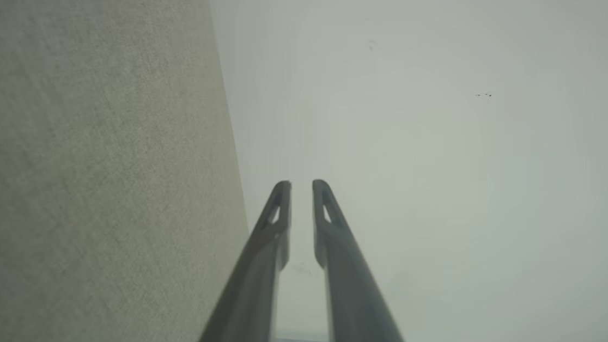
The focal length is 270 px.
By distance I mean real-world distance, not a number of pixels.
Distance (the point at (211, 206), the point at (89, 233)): 0.161 m.
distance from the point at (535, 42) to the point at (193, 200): 0.674 m.
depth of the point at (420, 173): 0.660 m.
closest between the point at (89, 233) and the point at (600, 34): The point at (89, 233).
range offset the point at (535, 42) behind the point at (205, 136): 0.197 m.
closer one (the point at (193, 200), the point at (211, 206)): The point at (193, 200).
